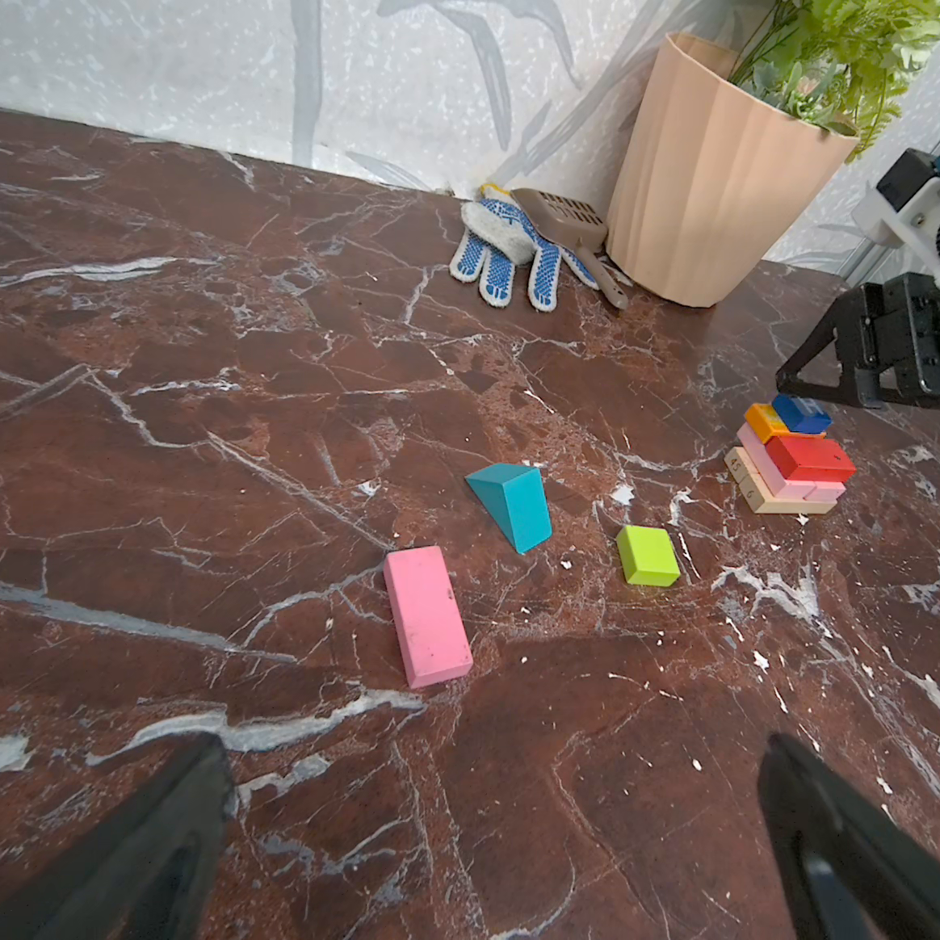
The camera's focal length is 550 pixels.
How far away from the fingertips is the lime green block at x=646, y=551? 255 millimeters.
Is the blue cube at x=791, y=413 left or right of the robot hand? Right.
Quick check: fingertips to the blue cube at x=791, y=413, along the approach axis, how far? 318 millimeters.
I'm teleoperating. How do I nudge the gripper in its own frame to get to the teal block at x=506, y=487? Right 10 millimeters, then down 70 millimeters, then forward 210 millimeters.
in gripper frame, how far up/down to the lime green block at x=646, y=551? Down 111 millimeters.
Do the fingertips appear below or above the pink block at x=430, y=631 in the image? Below.
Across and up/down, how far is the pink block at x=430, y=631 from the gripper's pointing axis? Left 28 millimeters, then down 100 millimeters.
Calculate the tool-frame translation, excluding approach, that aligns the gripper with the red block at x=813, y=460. Right 236 millimeters, then down 96 millimeters.
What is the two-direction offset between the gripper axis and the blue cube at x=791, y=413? Right 229 millimeters, then down 73 millimeters.
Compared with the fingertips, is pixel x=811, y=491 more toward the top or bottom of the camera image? Top.
